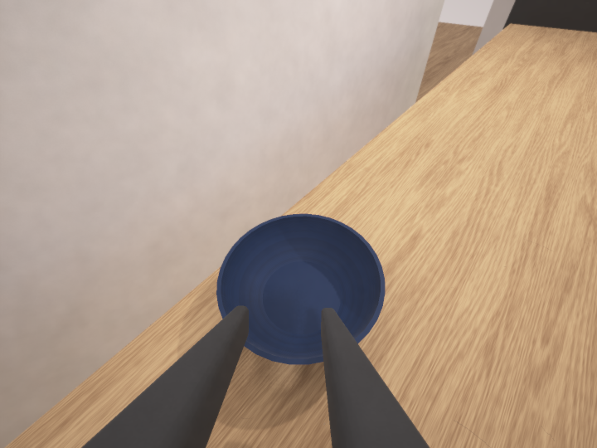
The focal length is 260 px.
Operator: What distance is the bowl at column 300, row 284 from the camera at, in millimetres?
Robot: ~214mm.
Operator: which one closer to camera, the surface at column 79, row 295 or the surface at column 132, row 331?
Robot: The surface at column 79, row 295.
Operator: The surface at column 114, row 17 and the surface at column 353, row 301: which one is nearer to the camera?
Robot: The surface at column 353, row 301.
